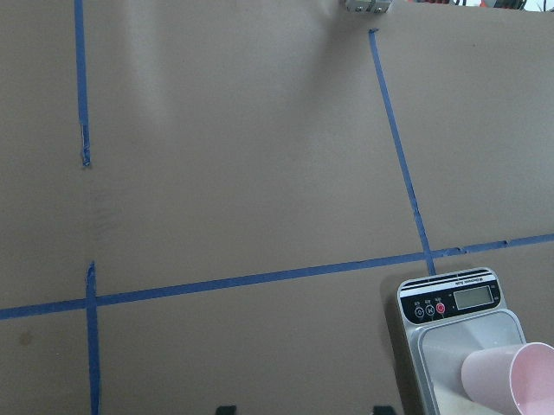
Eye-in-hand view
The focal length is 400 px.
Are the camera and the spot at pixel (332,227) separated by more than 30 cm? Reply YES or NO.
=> YES
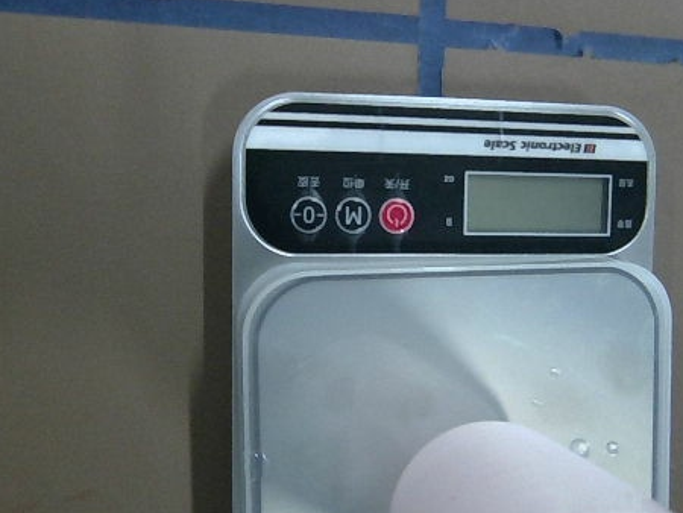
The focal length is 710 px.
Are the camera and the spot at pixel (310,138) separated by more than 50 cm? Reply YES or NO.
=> NO
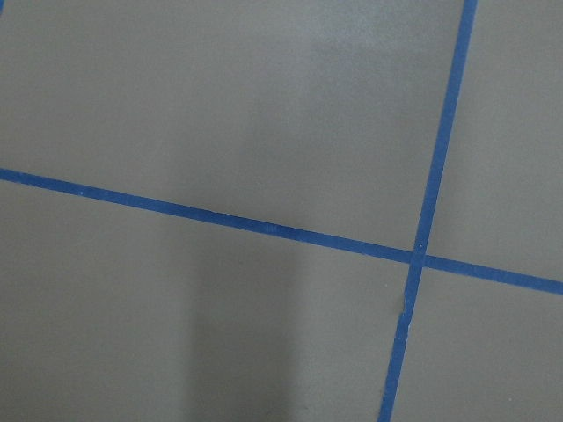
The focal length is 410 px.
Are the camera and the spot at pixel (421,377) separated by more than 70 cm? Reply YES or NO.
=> NO
